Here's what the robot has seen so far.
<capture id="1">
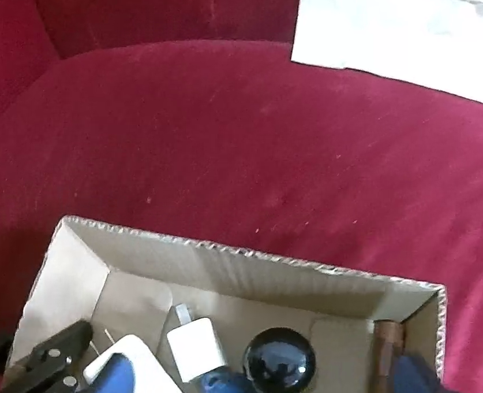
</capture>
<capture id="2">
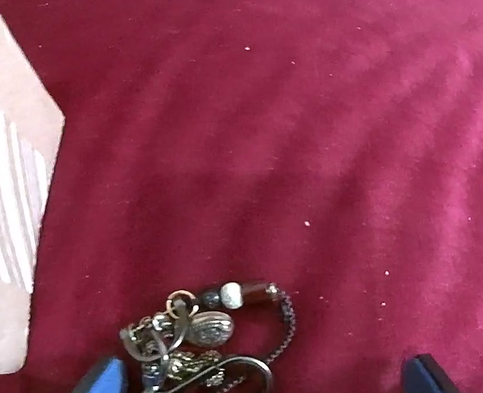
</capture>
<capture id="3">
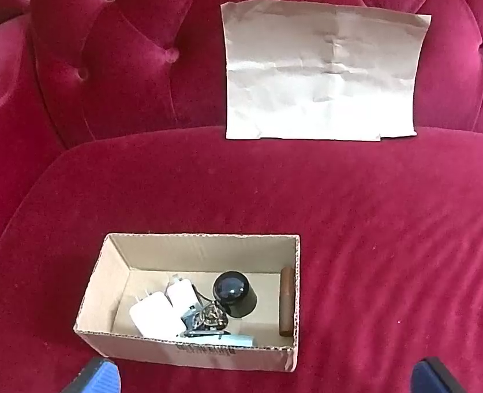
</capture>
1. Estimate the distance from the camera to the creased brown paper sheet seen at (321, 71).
525 millimeters.
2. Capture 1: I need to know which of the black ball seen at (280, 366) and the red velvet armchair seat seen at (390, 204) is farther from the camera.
The red velvet armchair seat.
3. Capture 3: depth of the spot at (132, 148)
598 millimeters.
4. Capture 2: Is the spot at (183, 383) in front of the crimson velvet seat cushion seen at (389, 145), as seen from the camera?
Yes.
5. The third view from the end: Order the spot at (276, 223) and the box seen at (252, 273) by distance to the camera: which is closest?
The box seen at (252, 273).
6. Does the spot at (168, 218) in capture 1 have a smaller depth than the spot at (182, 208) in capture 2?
No.
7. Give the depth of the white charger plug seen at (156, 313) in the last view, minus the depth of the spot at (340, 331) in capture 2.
229 millimeters.
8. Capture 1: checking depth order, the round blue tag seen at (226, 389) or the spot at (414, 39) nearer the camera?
The round blue tag seen at (226, 389).
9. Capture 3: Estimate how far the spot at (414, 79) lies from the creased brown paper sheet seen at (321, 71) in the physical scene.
153 millimeters.
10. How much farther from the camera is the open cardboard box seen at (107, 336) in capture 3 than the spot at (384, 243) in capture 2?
170 millimeters.
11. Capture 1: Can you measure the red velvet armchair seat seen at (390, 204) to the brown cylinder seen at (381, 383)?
128 millimeters.
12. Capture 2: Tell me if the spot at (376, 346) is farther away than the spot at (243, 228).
No.
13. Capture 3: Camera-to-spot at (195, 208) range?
470 millimeters.
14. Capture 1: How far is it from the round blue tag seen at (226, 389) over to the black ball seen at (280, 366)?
40 millimeters.
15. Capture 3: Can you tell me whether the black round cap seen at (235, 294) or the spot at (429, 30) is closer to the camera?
The black round cap seen at (235, 294).
